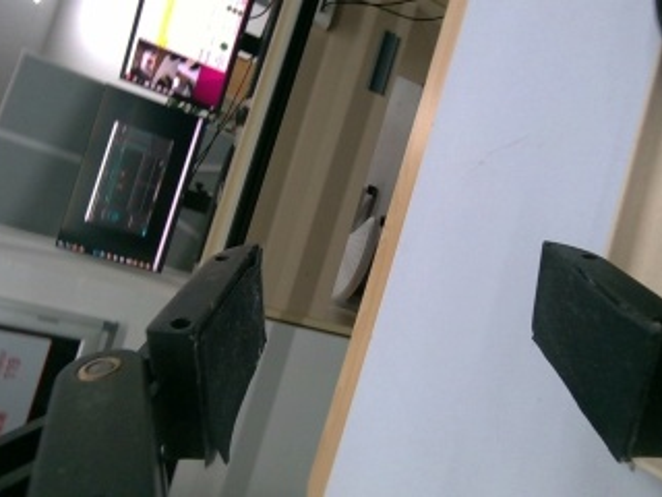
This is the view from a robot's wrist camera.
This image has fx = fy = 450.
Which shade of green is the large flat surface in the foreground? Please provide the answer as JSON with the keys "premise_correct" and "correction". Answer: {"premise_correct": false, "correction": "The large flat surface is pale white, not green."}
Is pixel (617, 313) farther from the camera than pixel (452, 305)? Answer: no
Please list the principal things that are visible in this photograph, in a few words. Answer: Black gripper jaws, white table, wooden desk, monitors, cables
How far is the table @ (495, 257) from me, looking through this camera (centimetres)? Just the number. Answer: 26.7
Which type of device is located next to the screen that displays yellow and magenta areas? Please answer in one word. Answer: Monitor
i need the depth for pixel (160, 79)
(in centimetres) Just the number. Answer: 155.5
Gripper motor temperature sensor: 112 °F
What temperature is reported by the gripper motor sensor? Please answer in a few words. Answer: 112 °F
what is distance of pixel (402, 301) to the camera
(in centimetres) Just the number. Answer: 36.1
